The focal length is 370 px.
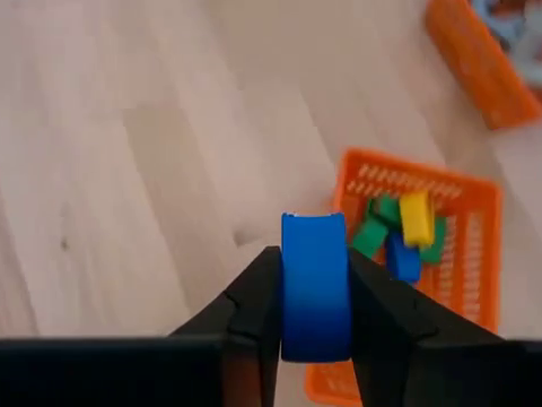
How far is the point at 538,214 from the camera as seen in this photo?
30.5 cm

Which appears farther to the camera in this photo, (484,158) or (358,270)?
(484,158)

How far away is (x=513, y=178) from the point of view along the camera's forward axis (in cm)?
31.0

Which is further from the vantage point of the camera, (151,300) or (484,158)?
(484,158)

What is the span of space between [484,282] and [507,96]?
0.153 m

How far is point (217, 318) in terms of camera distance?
6.4 cm

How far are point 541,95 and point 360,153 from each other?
7.12 inches

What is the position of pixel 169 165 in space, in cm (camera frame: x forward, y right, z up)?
(27.6, -7.6, 2.8)

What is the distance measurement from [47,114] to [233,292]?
0.268 metres

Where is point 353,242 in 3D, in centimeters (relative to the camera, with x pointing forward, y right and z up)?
(25.3, 5.8, -2.7)

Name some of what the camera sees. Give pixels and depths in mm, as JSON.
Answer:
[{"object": "blue stapler", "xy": [314, 283], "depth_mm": 89}]

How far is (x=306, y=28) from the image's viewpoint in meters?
0.317

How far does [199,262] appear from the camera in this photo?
0.861ft

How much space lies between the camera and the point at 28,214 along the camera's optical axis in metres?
0.257

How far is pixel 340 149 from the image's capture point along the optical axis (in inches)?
11.63

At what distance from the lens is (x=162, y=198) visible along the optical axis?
0.886 ft

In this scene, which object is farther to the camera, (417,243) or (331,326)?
(417,243)
